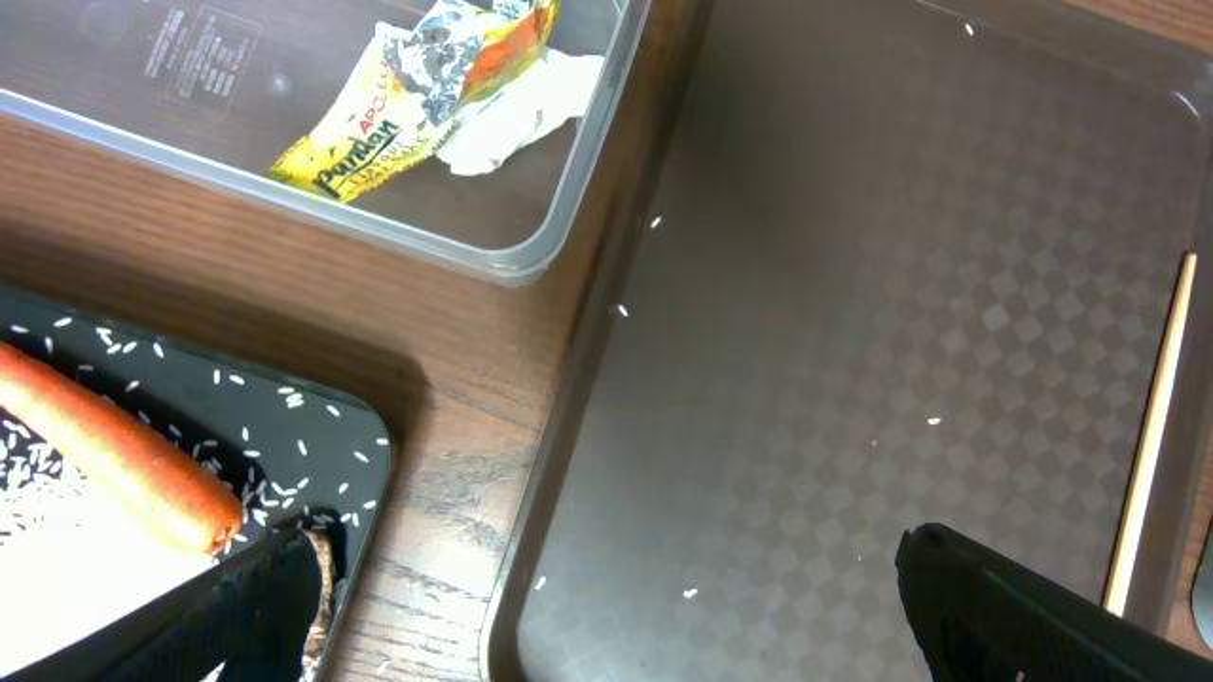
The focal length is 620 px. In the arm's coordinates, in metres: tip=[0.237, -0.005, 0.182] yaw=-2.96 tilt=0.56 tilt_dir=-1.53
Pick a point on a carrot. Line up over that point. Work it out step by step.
Carrot: at (171, 493)
Where the gripper would land: (571, 456)
Error right in the picture: about -0.160 m
Error up in the picture: about -0.013 m
Picture right, in the arm's axes = (cos(yaw), sin(yaw)) = (cos(-2.96), sin(-2.96)) = (-0.984, -0.181)
Picture up, in the arm's axes = (-sin(yaw), cos(yaw)) = (0.181, -0.984)
Move = error right * picture right + error up * picture up = -0.160 * (-0.984, -0.181) + (-0.013) * (0.181, -0.984) = (0.155, 0.042) m
New position = tip + move = (0.237, -0.005) + (0.155, 0.042) = (0.392, 0.037) m
Distance to move = sqrt(0.155^2 + 0.042^2) = 0.161 m
Lined up before the move (within 0.02 m)? 0.161 >= 0.02, so no
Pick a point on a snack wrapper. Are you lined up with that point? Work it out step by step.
Snack wrapper: at (436, 67)
Where the gripper would land: (571, 456)
Error right in the picture: about -0.061 m
Error up in the picture: about 0.163 m
Picture right, in the arm's axes = (cos(yaw), sin(yaw)) = (cos(-2.96), sin(-2.96)) = (-0.984, -0.181)
Picture up, in the arm's axes = (-sin(yaw), cos(yaw)) = (0.181, -0.984)
Move = error right * picture right + error up * picture up = -0.061 * (-0.984, -0.181) + 0.163 * (0.181, -0.984) = (0.090, -0.149) m
New position = tip + move = (0.237, -0.005) + (0.090, -0.149) = (0.327, -0.154) m
Distance to move = sqrt(0.090^2 + (-0.149)^2) = 0.174 m
Lined up (within 0.02 m)? 0.174 >= 0.02, so no
